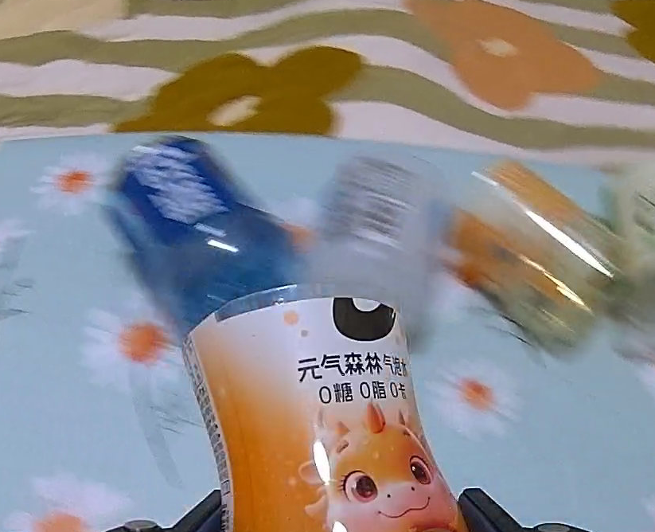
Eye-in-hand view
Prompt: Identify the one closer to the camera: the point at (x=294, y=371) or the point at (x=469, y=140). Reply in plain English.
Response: Of the point at (x=294, y=371) and the point at (x=469, y=140), the one in front from the camera's view is the point at (x=294, y=371).

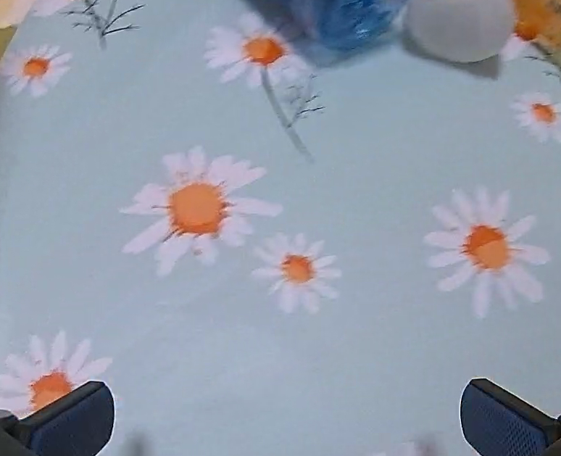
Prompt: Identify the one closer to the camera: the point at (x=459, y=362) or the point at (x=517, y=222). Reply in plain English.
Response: Of the point at (x=459, y=362) and the point at (x=517, y=222), the one in front from the camera's view is the point at (x=459, y=362).

